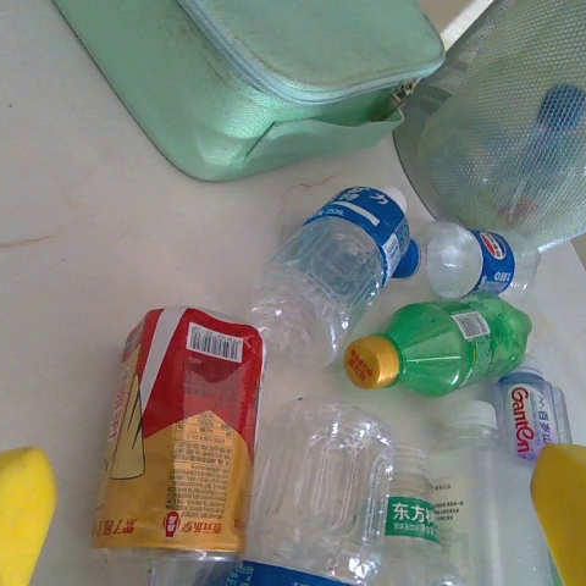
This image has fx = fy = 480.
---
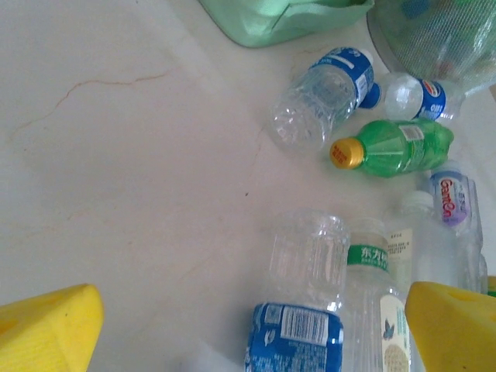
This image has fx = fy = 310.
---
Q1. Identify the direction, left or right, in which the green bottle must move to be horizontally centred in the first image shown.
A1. left

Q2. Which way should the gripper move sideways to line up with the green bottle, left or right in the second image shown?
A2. right

